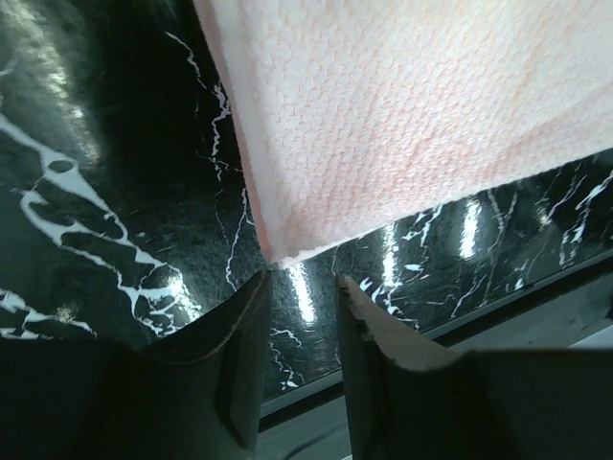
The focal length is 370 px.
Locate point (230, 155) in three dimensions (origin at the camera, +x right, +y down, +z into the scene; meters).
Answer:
(-0.030, -0.030, 0.143)

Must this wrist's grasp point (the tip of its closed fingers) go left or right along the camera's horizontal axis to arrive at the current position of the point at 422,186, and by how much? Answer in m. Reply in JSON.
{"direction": "right", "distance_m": 0.051}

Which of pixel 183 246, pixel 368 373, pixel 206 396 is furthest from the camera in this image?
pixel 183 246

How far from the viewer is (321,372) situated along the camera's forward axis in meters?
0.263

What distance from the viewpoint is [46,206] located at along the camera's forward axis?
0.129m

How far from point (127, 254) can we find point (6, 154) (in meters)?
0.053

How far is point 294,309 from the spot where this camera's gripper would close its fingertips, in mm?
66

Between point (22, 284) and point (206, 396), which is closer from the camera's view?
point (206, 396)

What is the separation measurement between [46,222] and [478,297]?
27.4 centimetres

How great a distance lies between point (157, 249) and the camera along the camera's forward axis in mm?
156

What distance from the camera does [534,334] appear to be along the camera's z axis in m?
0.365

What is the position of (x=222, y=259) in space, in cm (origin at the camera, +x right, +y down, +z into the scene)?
(-3.9, 1.2, 17.1)

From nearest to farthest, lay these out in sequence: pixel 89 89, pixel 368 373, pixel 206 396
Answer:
pixel 206 396 < pixel 368 373 < pixel 89 89

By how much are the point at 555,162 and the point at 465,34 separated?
91 mm

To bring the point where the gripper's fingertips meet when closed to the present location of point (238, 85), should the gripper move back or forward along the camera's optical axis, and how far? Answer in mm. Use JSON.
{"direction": "back", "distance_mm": 35}

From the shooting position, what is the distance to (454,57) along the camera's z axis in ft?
0.438

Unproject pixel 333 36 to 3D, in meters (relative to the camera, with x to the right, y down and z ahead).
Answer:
(0.008, -0.061, 0.114)

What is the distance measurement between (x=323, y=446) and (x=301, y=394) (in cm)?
9.7

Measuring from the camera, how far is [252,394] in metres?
0.116

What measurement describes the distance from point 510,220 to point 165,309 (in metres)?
0.211

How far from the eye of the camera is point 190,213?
151 millimetres

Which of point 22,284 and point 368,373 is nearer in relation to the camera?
point 368,373

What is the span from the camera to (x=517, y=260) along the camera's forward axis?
0.890 feet

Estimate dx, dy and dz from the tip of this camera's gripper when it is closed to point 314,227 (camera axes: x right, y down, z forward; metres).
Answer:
(0.005, -0.022, 0.002)

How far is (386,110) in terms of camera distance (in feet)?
0.447

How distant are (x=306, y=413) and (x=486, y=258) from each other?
17.7 cm

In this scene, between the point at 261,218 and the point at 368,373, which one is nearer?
the point at 368,373
